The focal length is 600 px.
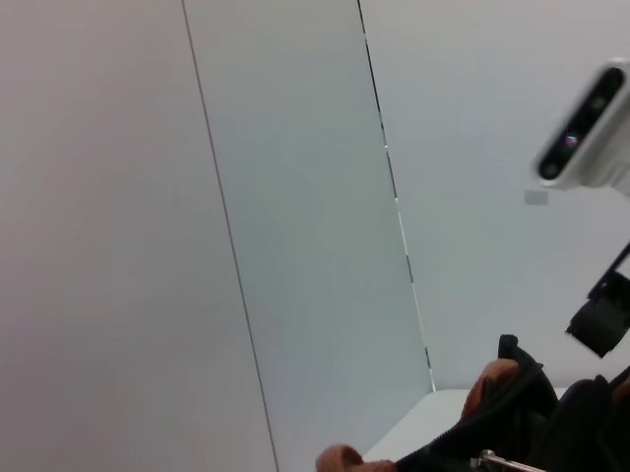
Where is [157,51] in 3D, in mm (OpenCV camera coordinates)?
(-136, -169, 546)

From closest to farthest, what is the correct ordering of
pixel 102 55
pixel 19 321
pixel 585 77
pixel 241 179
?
1. pixel 19 321
2. pixel 102 55
3. pixel 241 179
4. pixel 585 77

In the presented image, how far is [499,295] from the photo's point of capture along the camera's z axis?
0.87m

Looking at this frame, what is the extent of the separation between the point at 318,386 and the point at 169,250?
26.3 cm

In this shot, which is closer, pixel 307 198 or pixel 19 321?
pixel 19 321

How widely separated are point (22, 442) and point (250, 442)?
0.23 metres

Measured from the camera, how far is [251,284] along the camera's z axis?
613 millimetres

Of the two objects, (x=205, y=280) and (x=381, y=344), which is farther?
(x=381, y=344)

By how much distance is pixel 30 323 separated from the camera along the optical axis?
412 millimetres

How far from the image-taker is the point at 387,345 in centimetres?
83.8

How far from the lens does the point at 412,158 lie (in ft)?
2.94

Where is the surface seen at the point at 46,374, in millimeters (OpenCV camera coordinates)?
(-181, 94, 418)

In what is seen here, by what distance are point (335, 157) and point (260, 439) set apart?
0.37 m

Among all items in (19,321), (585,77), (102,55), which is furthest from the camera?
(585,77)

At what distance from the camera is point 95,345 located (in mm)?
452

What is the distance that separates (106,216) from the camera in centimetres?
47.7

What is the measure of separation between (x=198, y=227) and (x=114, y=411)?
7.05 inches

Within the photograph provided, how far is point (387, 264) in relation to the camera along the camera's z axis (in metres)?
0.87

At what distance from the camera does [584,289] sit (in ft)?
2.68

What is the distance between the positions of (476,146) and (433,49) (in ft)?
0.49

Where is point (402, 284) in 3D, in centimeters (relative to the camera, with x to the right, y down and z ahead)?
(14.0, 6.9, 90.1)

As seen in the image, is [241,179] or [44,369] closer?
[44,369]

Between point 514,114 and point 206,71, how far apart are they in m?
0.44
